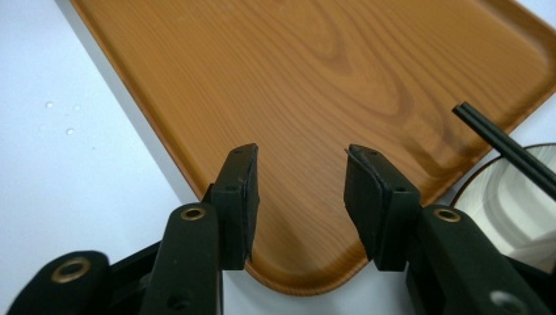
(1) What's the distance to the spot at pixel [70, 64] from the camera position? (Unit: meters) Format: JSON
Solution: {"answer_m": 0.167}
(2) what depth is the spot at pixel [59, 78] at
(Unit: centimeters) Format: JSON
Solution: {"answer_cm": 16.2}
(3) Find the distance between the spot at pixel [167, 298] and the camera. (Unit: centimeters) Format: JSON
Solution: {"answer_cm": 4.8}
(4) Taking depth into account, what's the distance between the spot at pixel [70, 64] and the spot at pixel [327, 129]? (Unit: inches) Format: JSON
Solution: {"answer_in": 6.1}
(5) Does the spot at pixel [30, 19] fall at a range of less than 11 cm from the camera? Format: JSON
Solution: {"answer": false}
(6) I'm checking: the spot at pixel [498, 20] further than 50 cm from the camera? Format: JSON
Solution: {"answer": false}
